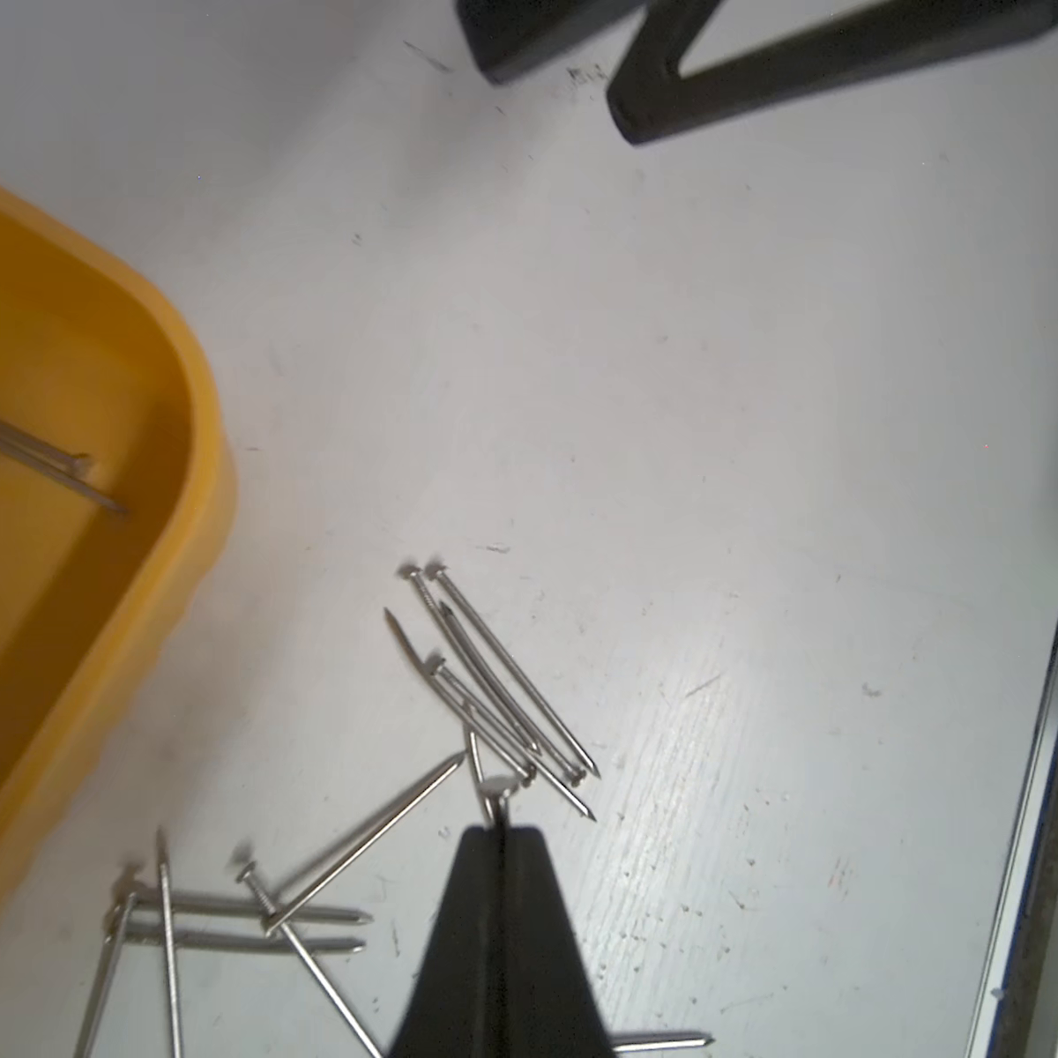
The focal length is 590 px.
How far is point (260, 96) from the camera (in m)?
0.229
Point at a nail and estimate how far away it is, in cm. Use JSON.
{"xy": [437, 570], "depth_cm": 21.0}
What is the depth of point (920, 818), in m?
0.228
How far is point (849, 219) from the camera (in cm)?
27.0
